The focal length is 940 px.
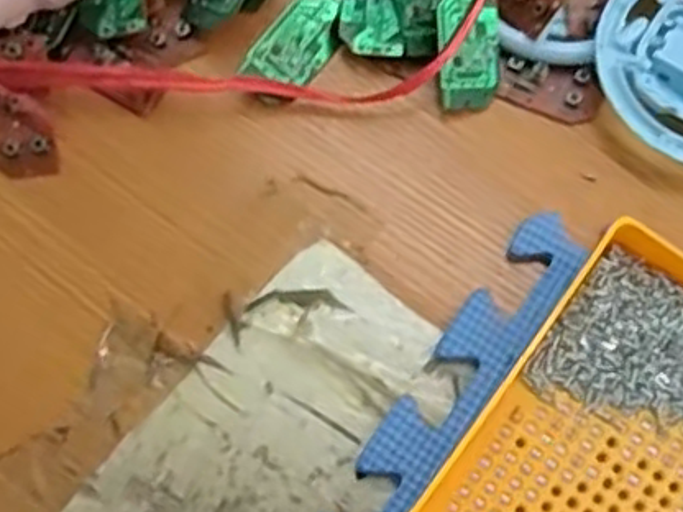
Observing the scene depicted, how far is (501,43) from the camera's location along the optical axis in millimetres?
420

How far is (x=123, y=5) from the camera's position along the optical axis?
42.0cm

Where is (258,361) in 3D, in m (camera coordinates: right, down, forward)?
(-0.033, 0.043, 0.386)

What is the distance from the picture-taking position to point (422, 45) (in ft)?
1.374

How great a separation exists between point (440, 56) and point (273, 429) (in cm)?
17.6

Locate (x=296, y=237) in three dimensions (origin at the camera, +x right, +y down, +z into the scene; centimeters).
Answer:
(-1.9, -0.8, 40.3)

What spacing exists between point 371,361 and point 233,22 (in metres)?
0.169

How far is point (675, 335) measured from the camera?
1.178 ft

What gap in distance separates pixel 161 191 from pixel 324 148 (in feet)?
0.239

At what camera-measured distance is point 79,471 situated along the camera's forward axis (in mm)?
374

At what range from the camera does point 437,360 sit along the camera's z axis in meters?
0.383

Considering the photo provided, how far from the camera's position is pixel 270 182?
1.348ft

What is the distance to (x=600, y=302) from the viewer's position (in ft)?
1.195

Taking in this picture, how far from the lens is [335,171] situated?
1.356 ft

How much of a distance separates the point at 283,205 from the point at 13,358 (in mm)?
127

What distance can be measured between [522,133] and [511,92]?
2.0 cm

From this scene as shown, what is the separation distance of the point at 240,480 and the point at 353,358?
66mm

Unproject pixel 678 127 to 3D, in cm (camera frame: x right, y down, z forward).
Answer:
(14.9, -5.7, 40.7)
